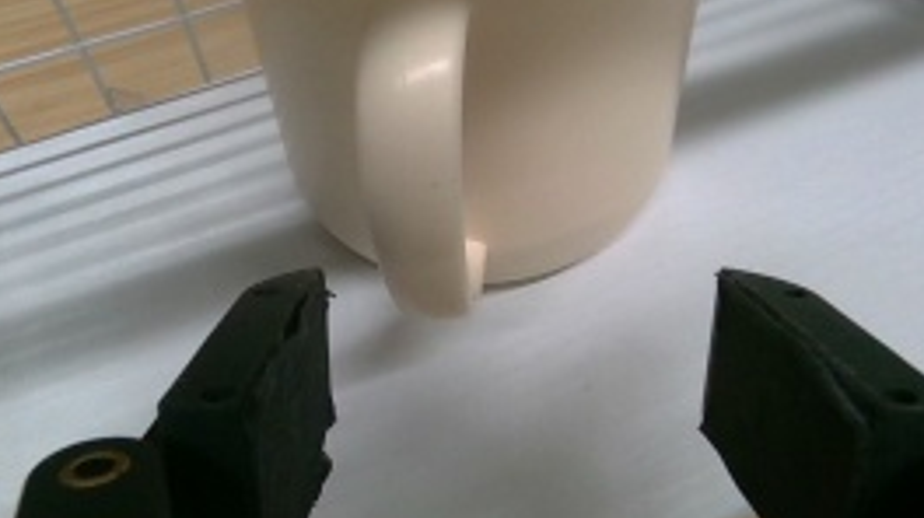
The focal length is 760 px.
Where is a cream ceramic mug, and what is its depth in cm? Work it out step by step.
Pixel: (523, 145)
Endpoints: (271, 89), (677, 89)
Size in pixels = 677 - 271 = 406 px
Physical size ≈ 7.4 cm
Distance from the camera = focal length * physical size / size in pixels = 760 * 7.4 / 406 = 13.9 cm
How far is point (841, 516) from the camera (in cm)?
7.0
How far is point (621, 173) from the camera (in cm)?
14.7
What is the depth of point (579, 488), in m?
0.14
